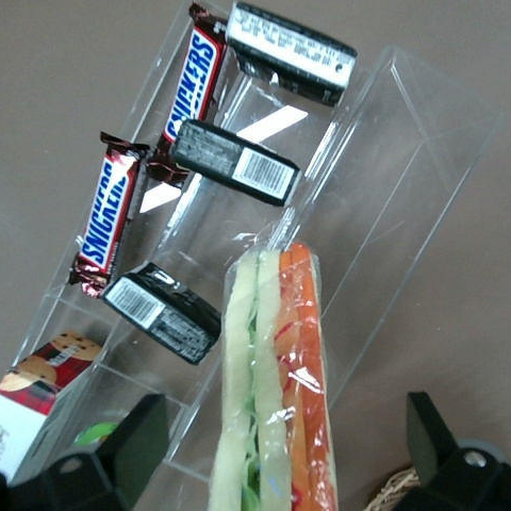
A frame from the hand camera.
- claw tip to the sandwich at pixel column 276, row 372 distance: 0.04 m
